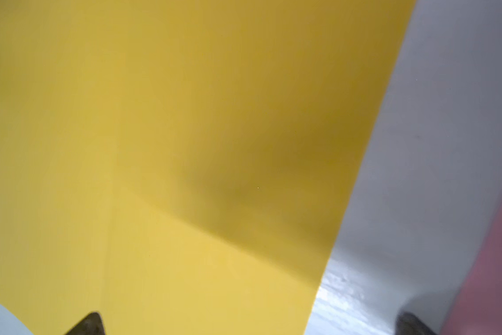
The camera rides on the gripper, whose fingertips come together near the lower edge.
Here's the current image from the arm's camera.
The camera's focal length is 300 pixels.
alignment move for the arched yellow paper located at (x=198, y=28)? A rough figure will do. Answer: Adjust 1 in left and 3 in up.
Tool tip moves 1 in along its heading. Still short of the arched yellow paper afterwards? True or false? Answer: True
